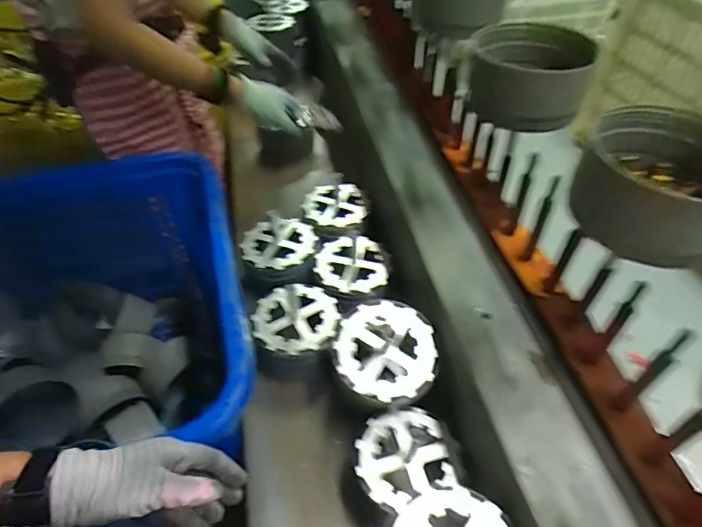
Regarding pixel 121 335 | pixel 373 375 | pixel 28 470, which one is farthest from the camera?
pixel 121 335

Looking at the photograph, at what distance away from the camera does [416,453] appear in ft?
1.850

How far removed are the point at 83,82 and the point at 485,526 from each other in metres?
1.015

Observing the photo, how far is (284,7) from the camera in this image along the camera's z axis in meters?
1.515

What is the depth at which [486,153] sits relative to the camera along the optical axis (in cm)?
68.7

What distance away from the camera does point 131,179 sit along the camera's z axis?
3.114 feet

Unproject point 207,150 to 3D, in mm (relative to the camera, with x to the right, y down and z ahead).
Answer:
(-347, -273, 1130)

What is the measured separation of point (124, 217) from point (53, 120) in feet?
1.916

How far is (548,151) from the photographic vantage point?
54.9 cm

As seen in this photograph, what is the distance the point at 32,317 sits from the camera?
3.240ft

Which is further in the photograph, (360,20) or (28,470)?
(360,20)

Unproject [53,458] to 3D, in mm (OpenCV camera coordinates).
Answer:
(-245, 160, 383)

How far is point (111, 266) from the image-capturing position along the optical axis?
1.054 m

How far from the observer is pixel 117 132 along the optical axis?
0.955 meters

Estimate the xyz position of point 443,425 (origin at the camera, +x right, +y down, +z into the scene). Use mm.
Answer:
(117, 204, 588)

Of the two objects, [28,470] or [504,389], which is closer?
[28,470]

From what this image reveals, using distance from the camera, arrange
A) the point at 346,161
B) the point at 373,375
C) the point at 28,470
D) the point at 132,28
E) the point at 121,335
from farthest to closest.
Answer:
the point at 346,161, the point at 121,335, the point at 132,28, the point at 373,375, the point at 28,470

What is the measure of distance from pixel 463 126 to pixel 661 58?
0.915 ft

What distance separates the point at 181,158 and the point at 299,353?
19.45 inches

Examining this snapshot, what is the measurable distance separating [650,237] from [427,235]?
302 millimetres

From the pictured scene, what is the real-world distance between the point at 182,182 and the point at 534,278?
28.41 inches

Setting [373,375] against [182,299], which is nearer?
[373,375]

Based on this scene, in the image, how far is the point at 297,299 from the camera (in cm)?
73.8
